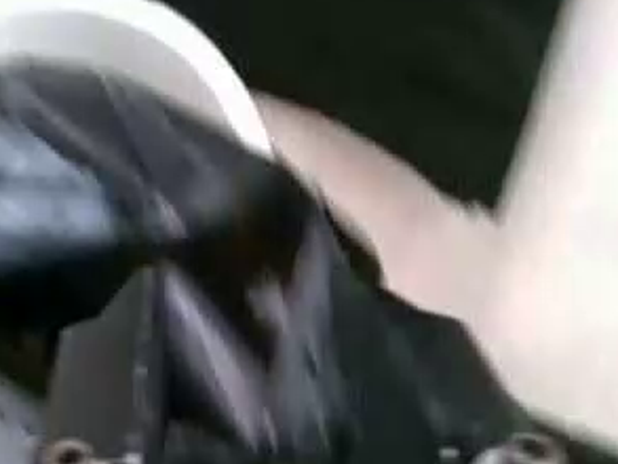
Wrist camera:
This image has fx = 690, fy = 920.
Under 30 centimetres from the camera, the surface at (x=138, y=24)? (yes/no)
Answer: no
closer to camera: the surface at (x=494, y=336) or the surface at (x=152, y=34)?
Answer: the surface at (x=152, y=34)
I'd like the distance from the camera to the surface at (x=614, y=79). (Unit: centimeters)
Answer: around 47.2 centimetres
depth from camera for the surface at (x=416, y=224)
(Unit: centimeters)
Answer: around 57.9 centimetres
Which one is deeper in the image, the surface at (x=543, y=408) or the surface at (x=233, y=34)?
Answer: the surface at (x=543, y=408)
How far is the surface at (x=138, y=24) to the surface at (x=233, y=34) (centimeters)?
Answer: around 14.3 centimetres
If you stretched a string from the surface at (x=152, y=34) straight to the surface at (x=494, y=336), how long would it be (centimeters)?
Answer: around 36.3 centimetres
